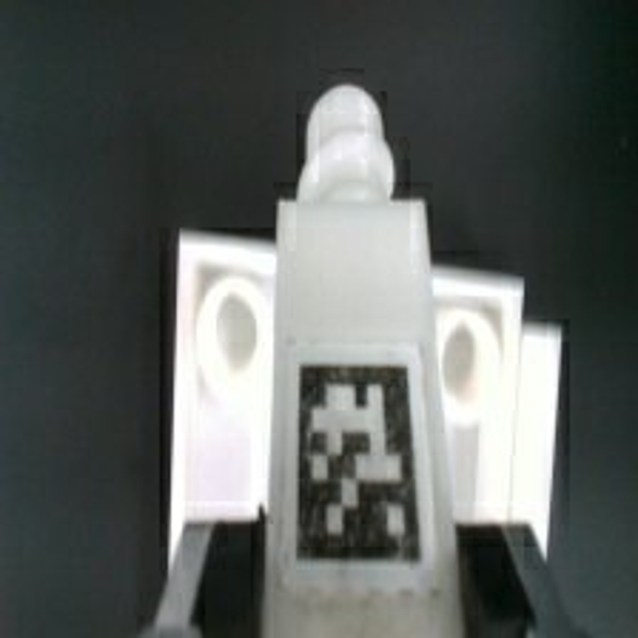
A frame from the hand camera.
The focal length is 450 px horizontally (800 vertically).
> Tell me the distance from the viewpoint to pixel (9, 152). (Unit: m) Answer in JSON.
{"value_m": 0.224}
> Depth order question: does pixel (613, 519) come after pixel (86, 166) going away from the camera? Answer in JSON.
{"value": true}
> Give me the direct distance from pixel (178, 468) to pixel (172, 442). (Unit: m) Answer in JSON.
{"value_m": 0.010}
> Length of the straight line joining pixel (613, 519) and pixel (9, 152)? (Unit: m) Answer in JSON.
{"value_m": 0.346}
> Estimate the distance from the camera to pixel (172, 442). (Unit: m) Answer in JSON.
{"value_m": 0.238}
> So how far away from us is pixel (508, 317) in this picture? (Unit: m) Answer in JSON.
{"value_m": 0.222}
